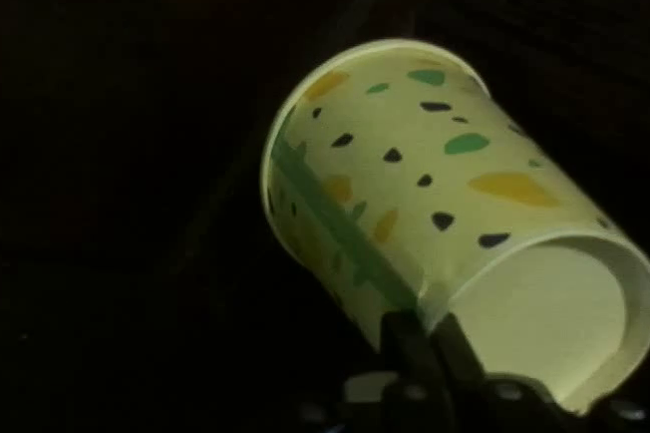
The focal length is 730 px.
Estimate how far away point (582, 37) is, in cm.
23.4
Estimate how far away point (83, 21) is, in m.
0.27
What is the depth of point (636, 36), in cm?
21.8
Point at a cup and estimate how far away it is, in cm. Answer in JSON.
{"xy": [433, 217], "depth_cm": 17.1}
